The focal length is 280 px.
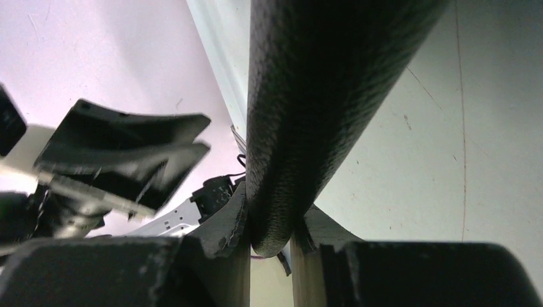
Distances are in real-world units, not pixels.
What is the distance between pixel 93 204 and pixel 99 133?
6.4cm

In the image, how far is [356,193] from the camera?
0.223m

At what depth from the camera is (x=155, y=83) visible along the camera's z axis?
72.2 centimetres

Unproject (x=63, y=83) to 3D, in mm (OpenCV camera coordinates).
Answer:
(-503, -171, 651)

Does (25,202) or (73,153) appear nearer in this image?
(73,153)

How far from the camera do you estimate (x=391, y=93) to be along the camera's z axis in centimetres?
13.7

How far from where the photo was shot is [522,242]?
0.343 ft

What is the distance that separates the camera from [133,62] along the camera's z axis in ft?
2.258

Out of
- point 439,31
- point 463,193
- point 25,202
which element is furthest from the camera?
point 25,202

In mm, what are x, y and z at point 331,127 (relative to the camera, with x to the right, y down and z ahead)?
(11, -5, 51)

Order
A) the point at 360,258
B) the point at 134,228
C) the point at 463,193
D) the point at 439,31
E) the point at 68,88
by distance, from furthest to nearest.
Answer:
the point at 134,228 > the point at 68,88 > the point at 463,193 > the point at 439,31 > the point at 360,258

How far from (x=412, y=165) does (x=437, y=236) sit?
0.143ft

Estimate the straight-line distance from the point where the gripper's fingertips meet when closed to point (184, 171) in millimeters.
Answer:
121

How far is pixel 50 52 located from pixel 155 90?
234 millimetres

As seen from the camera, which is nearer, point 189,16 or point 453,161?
point 453,161

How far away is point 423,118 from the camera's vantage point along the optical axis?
125 mm

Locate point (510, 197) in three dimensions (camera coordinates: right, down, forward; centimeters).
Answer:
(8.8, 1.6, 10.1)

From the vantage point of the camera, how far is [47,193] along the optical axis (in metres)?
0.255

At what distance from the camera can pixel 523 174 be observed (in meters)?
0.094

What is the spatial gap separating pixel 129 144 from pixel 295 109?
254 mm

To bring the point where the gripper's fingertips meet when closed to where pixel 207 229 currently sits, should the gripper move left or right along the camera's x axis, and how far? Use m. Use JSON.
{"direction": "left", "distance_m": 0.019}

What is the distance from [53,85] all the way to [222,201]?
0.507 metres

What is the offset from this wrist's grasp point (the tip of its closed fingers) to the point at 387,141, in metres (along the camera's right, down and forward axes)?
(0.066, -0.025, 0.007)

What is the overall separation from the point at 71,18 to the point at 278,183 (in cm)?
78.1

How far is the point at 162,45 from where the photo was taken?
698 millimetres

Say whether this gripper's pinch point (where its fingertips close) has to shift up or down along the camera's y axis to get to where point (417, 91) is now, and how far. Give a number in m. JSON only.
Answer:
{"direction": "up", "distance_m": 0.045}

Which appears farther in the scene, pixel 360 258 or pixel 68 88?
pixel 68 88
